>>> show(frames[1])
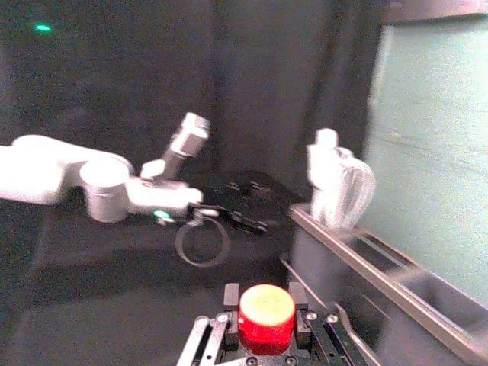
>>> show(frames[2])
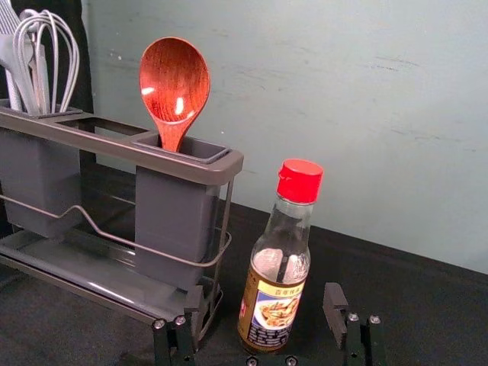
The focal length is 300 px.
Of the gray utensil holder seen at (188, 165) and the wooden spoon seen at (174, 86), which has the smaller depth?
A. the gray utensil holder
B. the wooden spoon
A.
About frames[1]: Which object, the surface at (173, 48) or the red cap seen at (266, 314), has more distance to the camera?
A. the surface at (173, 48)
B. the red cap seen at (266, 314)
A.
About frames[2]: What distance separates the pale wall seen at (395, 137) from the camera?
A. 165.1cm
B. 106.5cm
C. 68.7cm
C.
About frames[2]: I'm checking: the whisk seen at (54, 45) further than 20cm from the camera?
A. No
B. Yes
B.
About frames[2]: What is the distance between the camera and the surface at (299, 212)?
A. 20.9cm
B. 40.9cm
A.
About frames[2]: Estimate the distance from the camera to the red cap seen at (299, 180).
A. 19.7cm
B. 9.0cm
A.
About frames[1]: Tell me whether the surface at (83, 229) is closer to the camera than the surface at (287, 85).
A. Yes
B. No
A.
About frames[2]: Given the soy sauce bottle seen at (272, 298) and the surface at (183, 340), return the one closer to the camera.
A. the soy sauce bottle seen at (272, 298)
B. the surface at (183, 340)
B.
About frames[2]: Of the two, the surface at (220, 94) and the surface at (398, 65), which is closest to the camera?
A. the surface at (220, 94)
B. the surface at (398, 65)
B.
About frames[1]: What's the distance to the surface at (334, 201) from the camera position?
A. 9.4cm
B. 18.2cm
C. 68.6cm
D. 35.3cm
D.
